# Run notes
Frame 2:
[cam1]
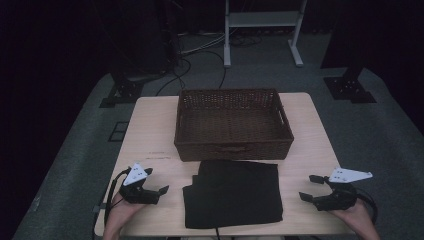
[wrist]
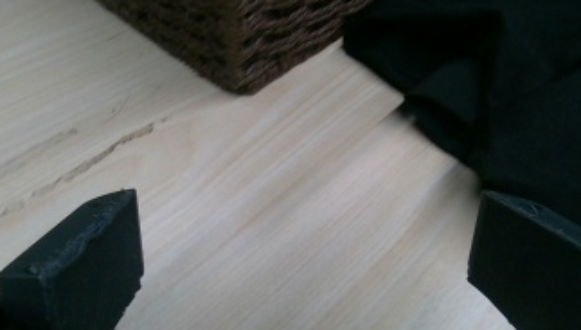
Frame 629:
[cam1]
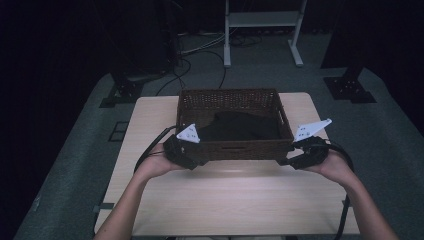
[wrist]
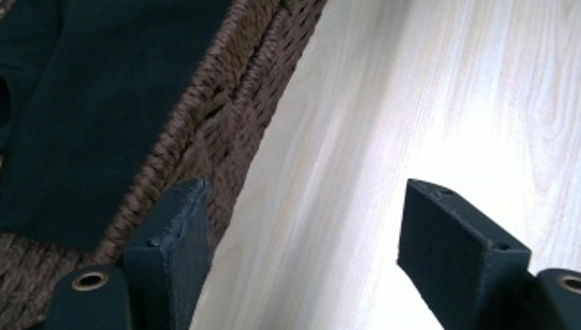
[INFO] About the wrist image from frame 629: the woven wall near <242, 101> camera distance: 20.1 cm
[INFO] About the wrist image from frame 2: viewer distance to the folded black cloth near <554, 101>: 15.1 cm
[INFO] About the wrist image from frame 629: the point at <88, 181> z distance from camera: 21.2 cm
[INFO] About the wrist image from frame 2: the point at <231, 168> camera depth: 17.6 cm
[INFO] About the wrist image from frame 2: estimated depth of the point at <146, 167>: 17.6 cm
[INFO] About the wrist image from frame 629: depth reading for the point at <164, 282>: 7.0 cm
